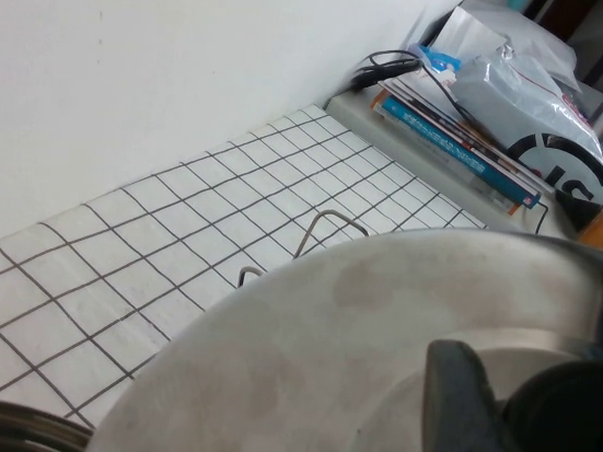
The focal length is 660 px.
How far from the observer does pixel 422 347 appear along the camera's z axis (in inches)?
6.54

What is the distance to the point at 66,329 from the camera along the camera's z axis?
1.621 feet

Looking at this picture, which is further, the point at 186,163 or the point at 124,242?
the point at 186,163

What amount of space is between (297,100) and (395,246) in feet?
2.359

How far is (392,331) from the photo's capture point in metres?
0.170

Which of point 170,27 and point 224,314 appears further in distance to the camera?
point 170,27

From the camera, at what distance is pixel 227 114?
2.379ft

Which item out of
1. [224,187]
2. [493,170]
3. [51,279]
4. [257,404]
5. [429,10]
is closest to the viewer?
[257,404]

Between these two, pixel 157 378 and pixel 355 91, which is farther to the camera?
pixel 355 91

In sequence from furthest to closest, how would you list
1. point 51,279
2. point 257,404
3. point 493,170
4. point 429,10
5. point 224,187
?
point 429,10, point 493,170, point 224,187, point 51,279, point 257,404

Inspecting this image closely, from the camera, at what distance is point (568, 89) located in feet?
4.206

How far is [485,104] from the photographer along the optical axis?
956mm

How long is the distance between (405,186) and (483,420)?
0.874 metres

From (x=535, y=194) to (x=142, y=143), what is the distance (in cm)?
58.2

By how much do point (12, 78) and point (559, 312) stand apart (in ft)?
1.218

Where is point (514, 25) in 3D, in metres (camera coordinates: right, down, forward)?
(0.430, -0.405, 1.338)

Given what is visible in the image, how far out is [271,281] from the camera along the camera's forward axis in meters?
0.184

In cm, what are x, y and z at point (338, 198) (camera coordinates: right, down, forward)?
(4.7, -3.4, 82.7)

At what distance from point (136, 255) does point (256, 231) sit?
14.7cm

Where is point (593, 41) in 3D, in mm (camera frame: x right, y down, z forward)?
(1118, -709, 2538)

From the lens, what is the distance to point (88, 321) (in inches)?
20.01

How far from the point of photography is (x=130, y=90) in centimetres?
53.9

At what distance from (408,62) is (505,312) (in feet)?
3.093
